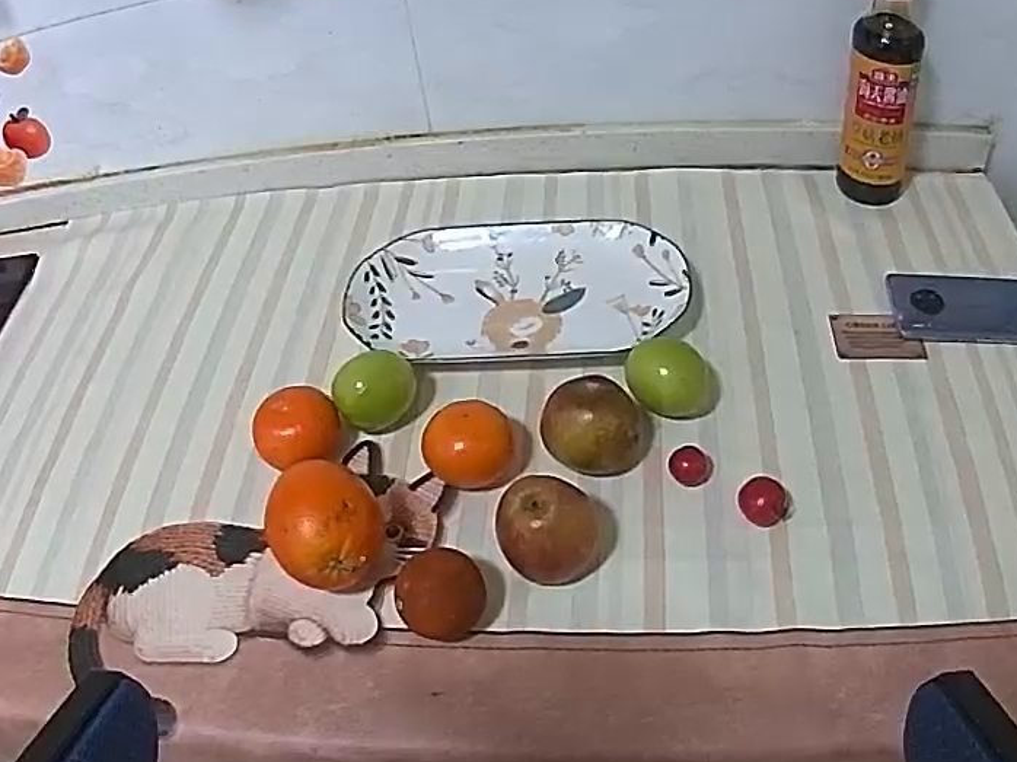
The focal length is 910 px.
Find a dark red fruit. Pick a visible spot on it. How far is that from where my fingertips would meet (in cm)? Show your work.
Where the fingertips would meet: pixel (538, 671), depth ≈ 12.9 cm
Dark red fruit: pixel (443, 593), depth ≈ 52.0 cm
Forward = object depth − fingertip depth = 52.0 − 12.9 = 39.1 cm
Right of the fingertips ≈ -5.2 cm
Down from the fingertips ≈ 6.3 cm
Straight-line distance = √(forward² + right² + down²) = √(39.1² + (-5.2)² + 6.3²) = 39.9 cm
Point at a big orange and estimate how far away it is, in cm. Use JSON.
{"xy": [322, 525], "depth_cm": 53.3}
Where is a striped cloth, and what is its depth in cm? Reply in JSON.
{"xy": [130, 364], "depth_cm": 73.7}
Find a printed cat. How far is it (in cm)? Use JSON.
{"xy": [203, 598], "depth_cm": 58.0}
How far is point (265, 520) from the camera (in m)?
0.562
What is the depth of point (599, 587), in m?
0.560
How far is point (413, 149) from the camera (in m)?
0.836
